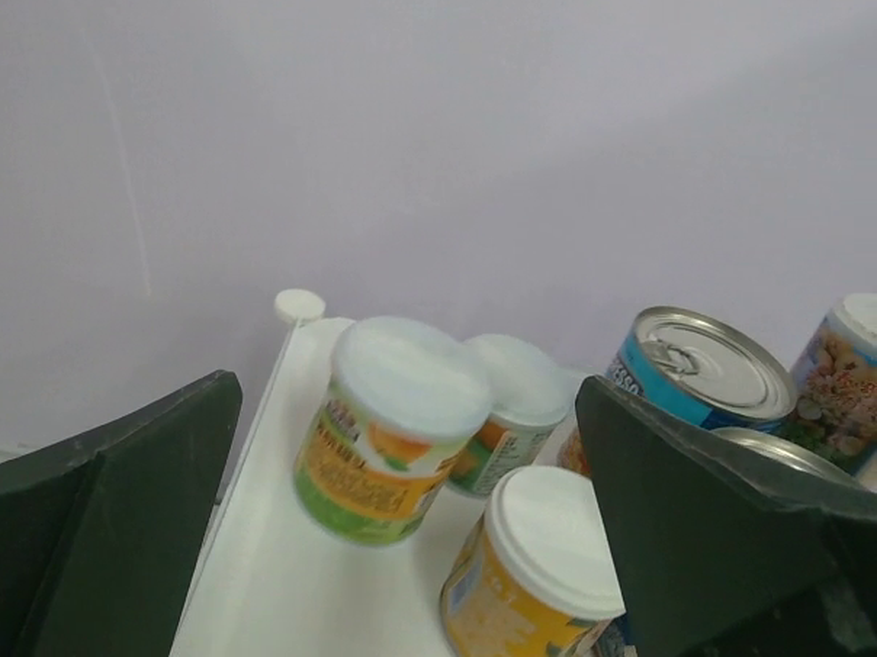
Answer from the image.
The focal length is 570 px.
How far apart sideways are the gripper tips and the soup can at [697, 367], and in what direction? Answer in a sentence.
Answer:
The left/right gap between the gripper fingers and the soup can at [697, 367] measures 14.5 cm to the right.
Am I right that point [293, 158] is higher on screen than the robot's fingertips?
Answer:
Yes.
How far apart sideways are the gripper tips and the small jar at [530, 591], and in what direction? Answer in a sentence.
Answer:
The left/right gap between the gripper fingers and the small jar at [530, 591] measures 4.4 cm to the right.
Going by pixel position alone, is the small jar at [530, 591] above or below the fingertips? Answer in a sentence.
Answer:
In the image, the small jar at [530, 591] is below the fingertips.
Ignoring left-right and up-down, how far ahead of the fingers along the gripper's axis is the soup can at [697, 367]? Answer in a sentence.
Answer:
The fingertips would come level with the soup can at [697, 367] after a forward move of 8.0 cm.
